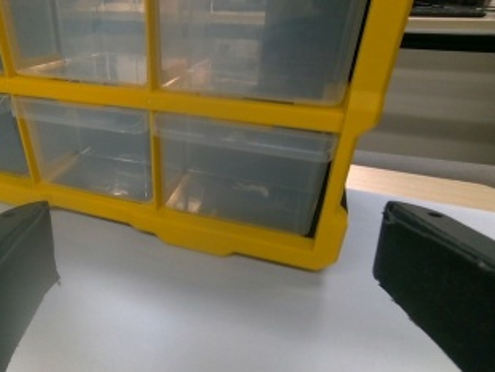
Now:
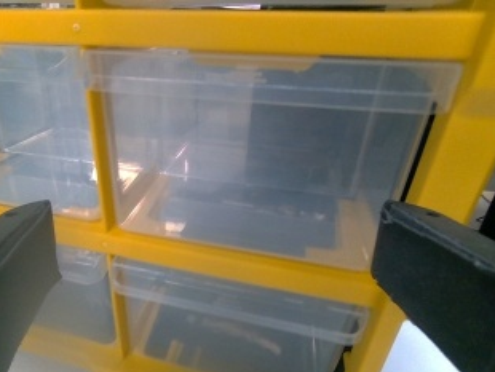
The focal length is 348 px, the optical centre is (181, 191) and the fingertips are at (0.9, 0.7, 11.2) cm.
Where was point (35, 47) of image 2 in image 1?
out of view
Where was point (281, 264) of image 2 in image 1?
[276, 105]
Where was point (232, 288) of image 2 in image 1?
[241, 127]
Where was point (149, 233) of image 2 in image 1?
[182, 91]
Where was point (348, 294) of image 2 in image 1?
[322, 123]
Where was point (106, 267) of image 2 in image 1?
[149, 122]
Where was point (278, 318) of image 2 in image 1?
[272, 147]
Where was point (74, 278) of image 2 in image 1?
[125, 129]
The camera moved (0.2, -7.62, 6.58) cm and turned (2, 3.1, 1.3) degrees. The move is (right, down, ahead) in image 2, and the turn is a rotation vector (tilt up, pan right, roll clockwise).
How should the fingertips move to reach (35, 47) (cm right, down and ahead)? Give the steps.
In image 1: out of view, so can't triangulate
Depth: about 12.8 cm
Right of the camera = (x - centre x) * depth / focal length = (35 - 181) * 12.8 / 348 = -5.4 cm
Down from the camera = (y - centre y) * depth / focal length = (47 - 191) * 12.8 / 348 = -5.3 cm
Offset = (right, down, depth) - fingertips = (-5.4, -5.3, 12.8) - (0.9, 0.7, 11.2) = (-6.3, -6.0, 1.6) cm
Between the fingers? no
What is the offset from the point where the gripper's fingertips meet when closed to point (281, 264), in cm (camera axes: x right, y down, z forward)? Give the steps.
In image 1: (276, 105)
Lens distortion: small
Without the rotation = (276, 105) rotated by (-2, -3.1, -1.3) degrees = (254, 117)
Shift in y = 117 - 264 = -147 px
Pixels from centre = 117 - 191 = -74 px
Depth = (focal length * move down - pixels from centre * move ahead) / shift = (348 * (-7.62) - (-74) * 6.58) / (-147) = (-2651.76 - (-486.92)) / (-147) = -2164.84 / (-147) = 14.7 cm
Right of the camera = (x - centre x) * depth / focal length = (281 - 181) * 14.7 / 348 = 4.2 cm
Down from the camera = (y - centre y) * depth / focal length = (264 - 191) * 14.7 / 348 = 3.1 cm
Offset = (right, down, depth) - fingertips = (4.2, 3.1, 14.7) - (0.9, 0.7, 11.2) = (3.3, 2.4, 3.5) cm
Between the fingers? no
